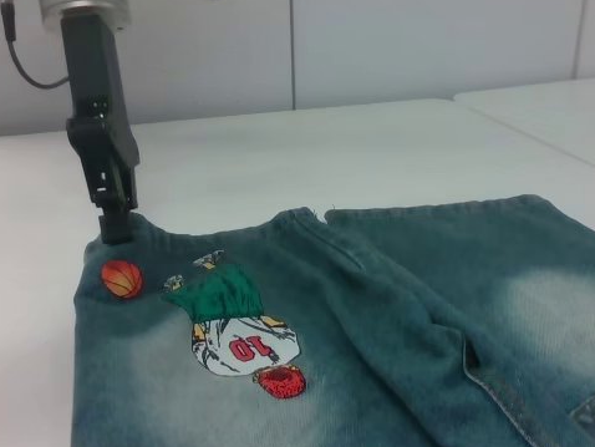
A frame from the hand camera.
more distant of point column 69, row 310 / point column 377, row 186: Point column 377, row 186
closer one (point column 268, row 51, point column 484, row 304): Point column 484, row 304
closer to viewer point column 562, row 0 vs point column 137, row 432: Point column 137, row 432
